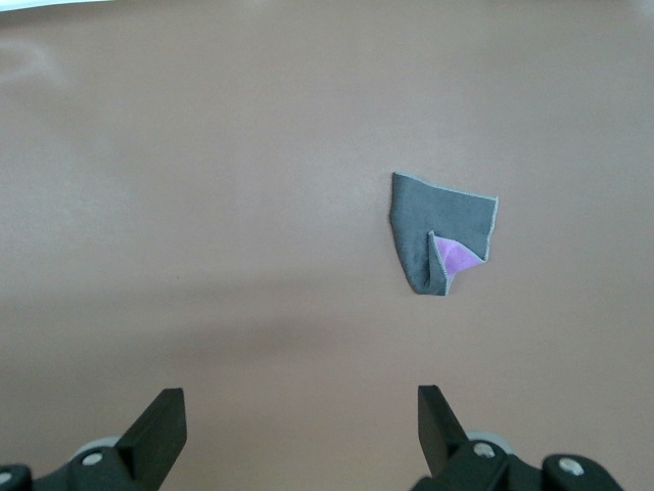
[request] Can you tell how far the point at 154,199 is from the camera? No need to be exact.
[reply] approximately 664 mm
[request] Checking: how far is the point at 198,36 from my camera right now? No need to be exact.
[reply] approximately 645 mm
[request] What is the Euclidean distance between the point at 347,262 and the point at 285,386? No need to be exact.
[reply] approximately 242 mm
